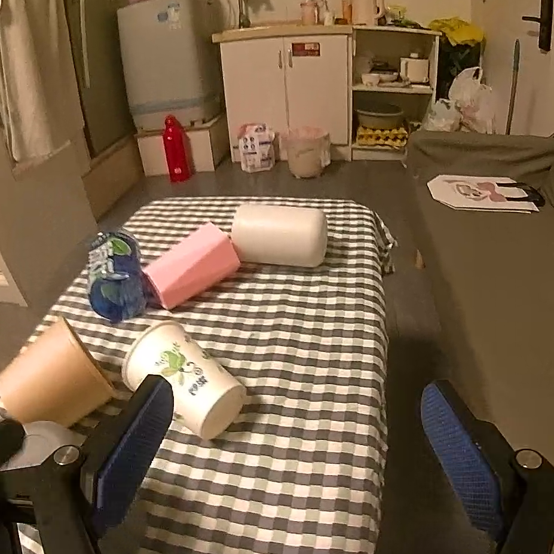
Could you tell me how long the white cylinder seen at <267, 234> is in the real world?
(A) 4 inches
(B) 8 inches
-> A
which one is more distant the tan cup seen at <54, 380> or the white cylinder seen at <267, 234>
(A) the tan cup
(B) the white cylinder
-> B
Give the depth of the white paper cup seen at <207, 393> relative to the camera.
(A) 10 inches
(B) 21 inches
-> A
